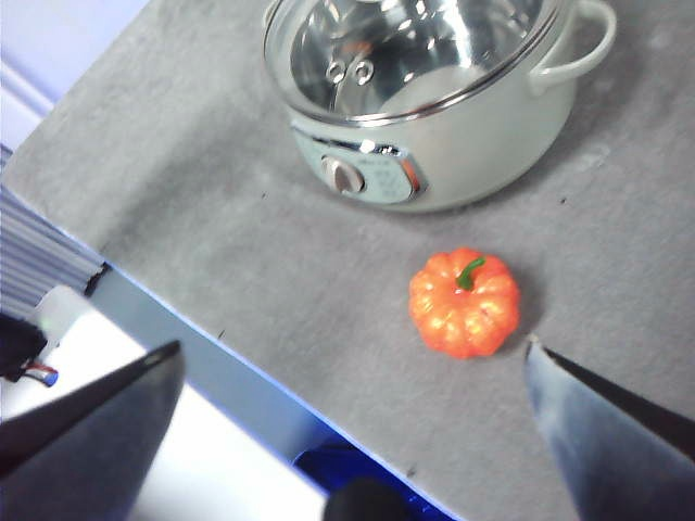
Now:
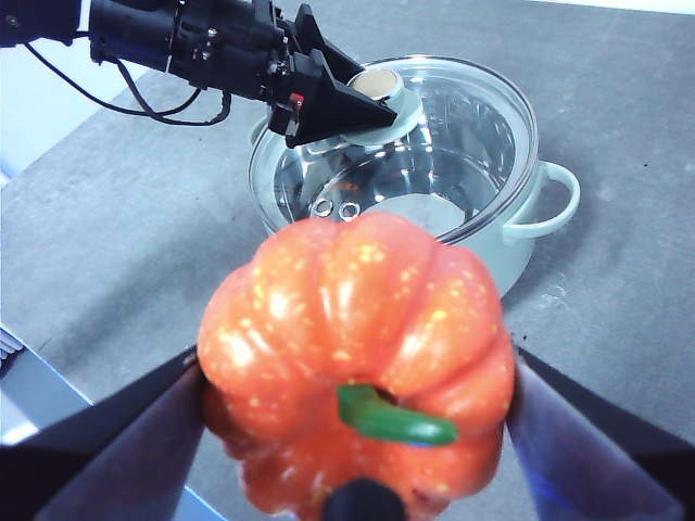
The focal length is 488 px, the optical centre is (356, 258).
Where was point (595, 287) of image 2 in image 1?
[642, 141]
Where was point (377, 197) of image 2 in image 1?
[405, 76]
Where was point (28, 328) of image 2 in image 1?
[90, 234]
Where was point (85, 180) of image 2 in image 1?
[124, 94]
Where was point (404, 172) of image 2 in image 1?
[431, 44]
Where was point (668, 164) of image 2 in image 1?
out of view
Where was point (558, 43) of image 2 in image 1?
out of view
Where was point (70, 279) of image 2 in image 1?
[120, 187]
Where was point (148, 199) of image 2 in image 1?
[182, 105]
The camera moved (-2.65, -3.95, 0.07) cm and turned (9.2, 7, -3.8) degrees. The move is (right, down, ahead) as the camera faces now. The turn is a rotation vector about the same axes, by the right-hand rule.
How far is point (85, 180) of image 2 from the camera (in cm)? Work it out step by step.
In image 1: (124, 94)
Lens distortion: small
Corrected for the turn = (124, 94) rotated by (-9.2, -7, 3.8) degrees = (68, 153)
Shift in y = 153 - 180 = -27 px
Pixels from centre = 153 - 258 = -105 px
Depth = (focal length * move down - pixels from centre * move ahead) / shift = (488 * (-3.95) - (-105) * 0.07) / (-27) = (-1927.6 - (-7.35)) / (-27) = -1920.25 / (-27) = 71.1 cm
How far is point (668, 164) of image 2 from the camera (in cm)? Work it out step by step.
In image 1: out of view, so can't triangulate
Depth: about 50.7 cm
